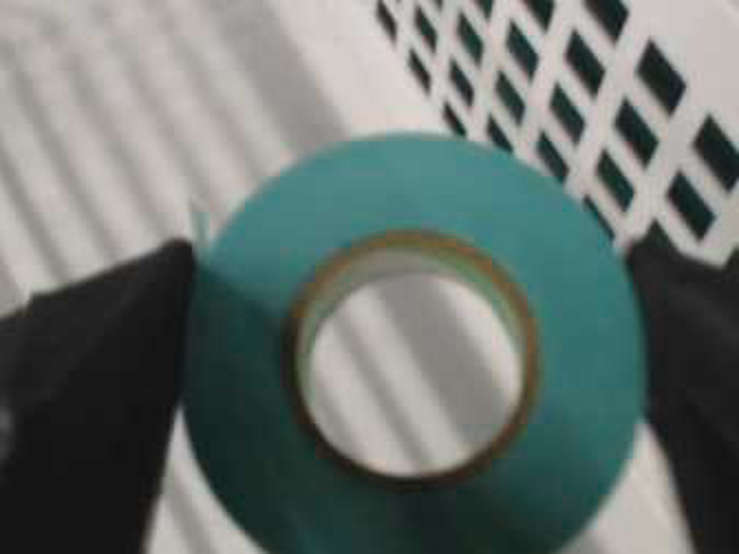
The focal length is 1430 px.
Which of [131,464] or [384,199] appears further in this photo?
[384,199]

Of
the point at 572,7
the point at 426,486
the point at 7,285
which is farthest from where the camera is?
the point at 7,285

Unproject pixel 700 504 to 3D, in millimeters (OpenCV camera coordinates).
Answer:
(30, 21, 131)

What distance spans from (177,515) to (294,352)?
0.156m

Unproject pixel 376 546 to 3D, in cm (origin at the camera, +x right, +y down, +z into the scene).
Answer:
(0.1, 2.7, 14.2)

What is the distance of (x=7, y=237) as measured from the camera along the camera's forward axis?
1.062 feet

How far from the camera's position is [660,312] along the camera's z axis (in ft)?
0.460

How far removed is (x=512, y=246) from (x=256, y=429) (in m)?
0.034

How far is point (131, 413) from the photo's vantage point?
0.129m

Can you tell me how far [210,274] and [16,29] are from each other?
0.700 feet

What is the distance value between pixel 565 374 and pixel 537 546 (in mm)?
18

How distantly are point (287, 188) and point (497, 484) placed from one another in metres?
0.039

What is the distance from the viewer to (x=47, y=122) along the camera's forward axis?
336 millimetres

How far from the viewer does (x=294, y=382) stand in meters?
0.149

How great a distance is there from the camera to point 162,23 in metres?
0.348

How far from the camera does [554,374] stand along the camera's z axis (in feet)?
0.483

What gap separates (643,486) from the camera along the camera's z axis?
0.985 feet

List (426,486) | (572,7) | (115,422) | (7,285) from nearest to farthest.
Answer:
(115,422) → (426,486) → (572,7) → (7,285)

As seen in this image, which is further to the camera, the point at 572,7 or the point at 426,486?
the point at 572,7

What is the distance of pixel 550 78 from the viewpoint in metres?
0.258

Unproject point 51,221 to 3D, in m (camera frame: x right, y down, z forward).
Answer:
(-0.072, -0.013, 0.325)

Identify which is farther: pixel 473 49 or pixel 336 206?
pixel 473 49
